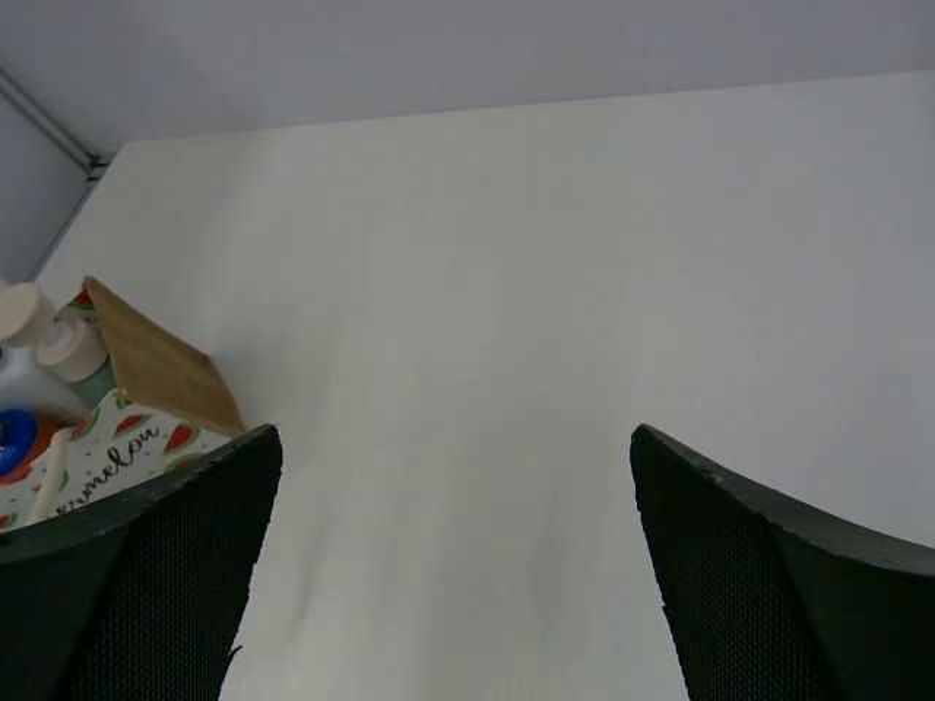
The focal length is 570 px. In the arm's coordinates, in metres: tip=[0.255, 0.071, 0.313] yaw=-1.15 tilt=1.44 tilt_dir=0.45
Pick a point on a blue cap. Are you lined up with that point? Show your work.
Blue cap: pixel (18, 427)
Where the gripper would land if lowered straight down: (569, 607)
Offset right in the picture ≈ -0.395 m
Offset up in the picture ≈ 0.124 m
Picture right, in the arm's axes = (cos(yaw), sin(yaw)) = (cos(-1.15), sin(-1.15)) = (0.408, -0.913)
Picture up, in the arm's axes = (-sin(yaw), cos(yaw)) = (0.913, 0.408)
Move = offset right × picture right + offset up × picture up = -0.395 × (0.408, -0.913) + 0.124 × (0.913, 0.408) = (-0.048, 0.411) m
Target = tip + move = (0.255, 0.071) + (-0.048, 0.411) = (0.207, 0.482) m
Length of the move = √((-0.048)² + 0.411²) = 0.414 m
Lined up (within 0.02 m)? 0.414 ≥ 0.02, so no
